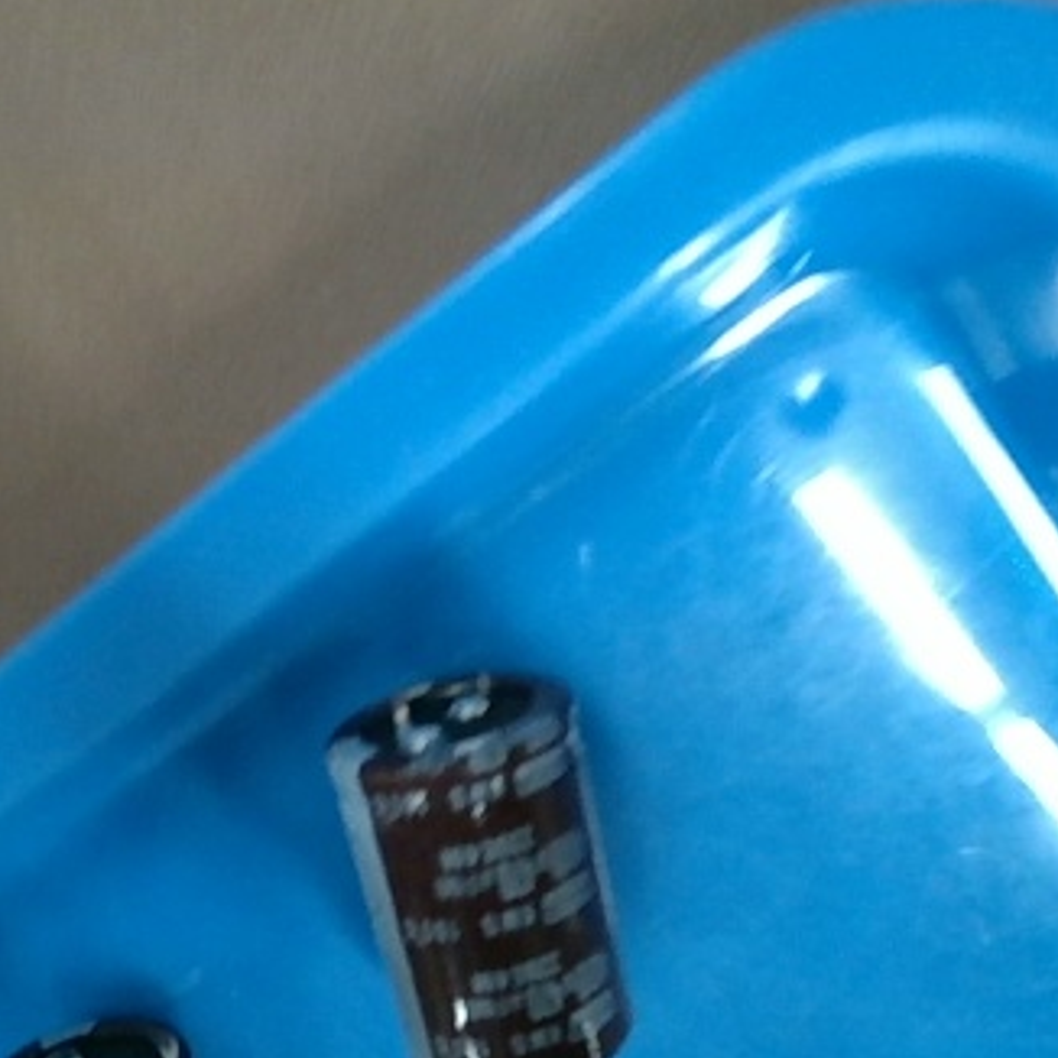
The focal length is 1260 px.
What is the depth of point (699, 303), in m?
0.129
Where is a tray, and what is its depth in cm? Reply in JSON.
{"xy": [913, 436], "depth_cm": 14.9}
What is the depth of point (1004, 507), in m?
0.151
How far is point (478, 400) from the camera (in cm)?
12.3
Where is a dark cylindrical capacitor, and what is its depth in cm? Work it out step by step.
Pixel: (459, 777)
Edges: (373, 909), (602, 866)
Size in pixels = √((602 − 373)² + (909 − 866)²) = 233 px
Real size ≈ 2.8 cm
Depth = focal length × real size / size in pixels = 1260 × 2.8 / 233 = 15.1 cm
